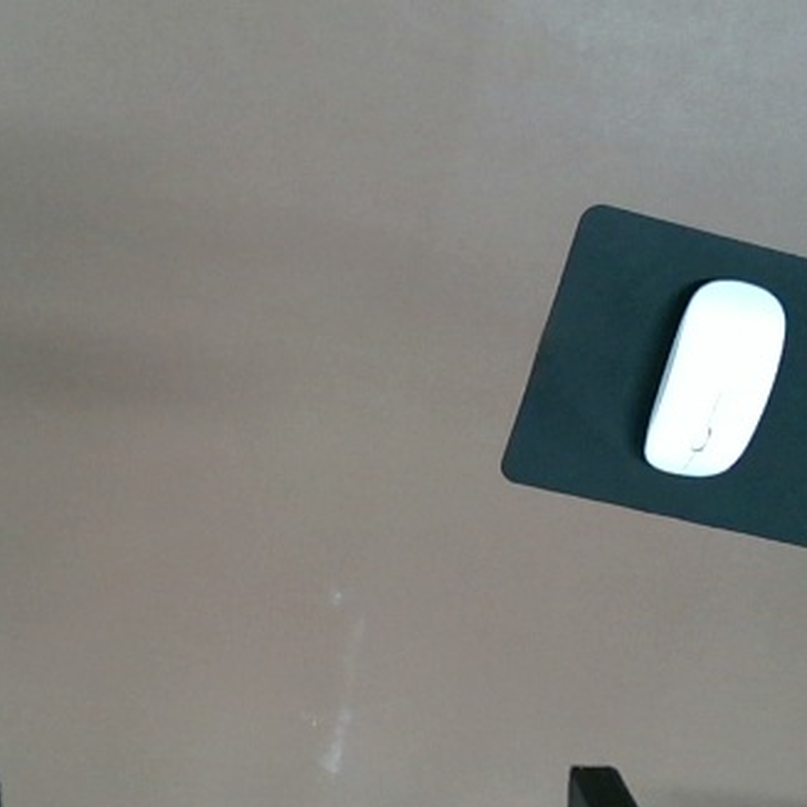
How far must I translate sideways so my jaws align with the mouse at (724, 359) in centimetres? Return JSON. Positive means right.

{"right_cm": 20.9}

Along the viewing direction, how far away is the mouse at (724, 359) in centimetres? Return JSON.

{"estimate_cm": 51.0}

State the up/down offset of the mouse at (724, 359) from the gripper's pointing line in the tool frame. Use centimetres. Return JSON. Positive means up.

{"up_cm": 6.7}

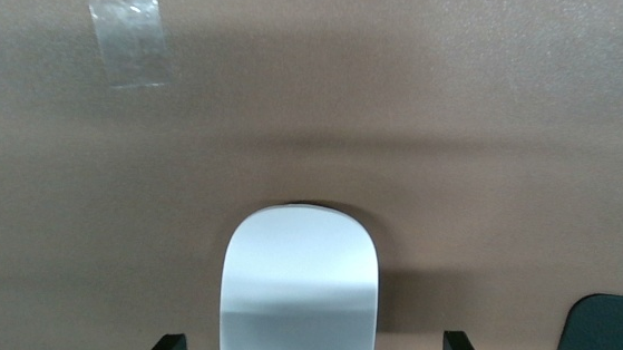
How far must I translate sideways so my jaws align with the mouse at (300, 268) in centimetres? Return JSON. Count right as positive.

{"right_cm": -0.6}

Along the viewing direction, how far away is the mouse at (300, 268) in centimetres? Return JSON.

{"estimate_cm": 16.2}

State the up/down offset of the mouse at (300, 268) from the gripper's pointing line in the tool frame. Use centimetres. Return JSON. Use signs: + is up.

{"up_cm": 2.9}

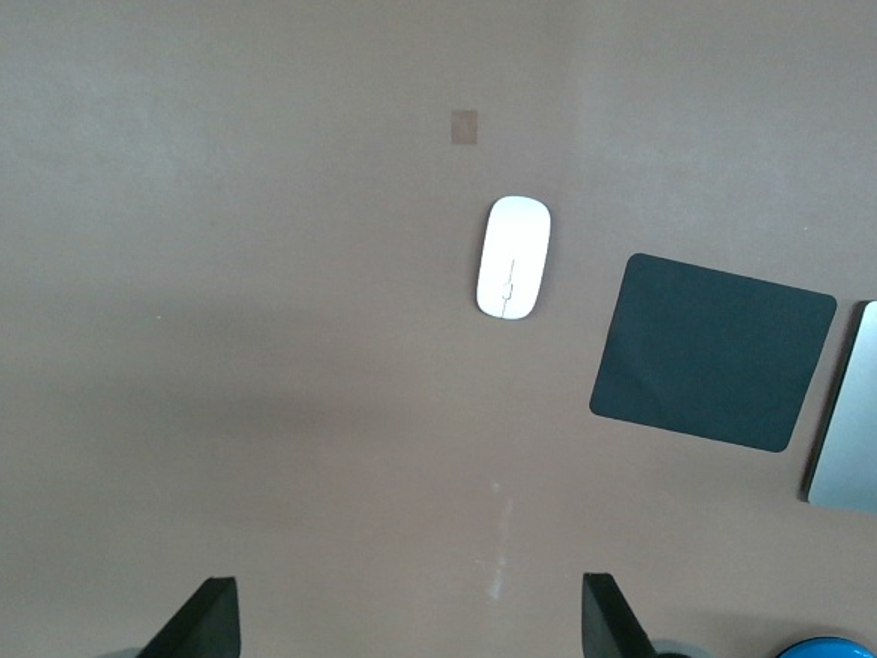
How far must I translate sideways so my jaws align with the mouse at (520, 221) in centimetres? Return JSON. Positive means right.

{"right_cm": 7.5}

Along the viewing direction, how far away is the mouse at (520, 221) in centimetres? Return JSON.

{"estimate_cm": 53.4}

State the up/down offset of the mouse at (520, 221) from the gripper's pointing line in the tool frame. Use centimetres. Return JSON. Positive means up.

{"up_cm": 16.3}

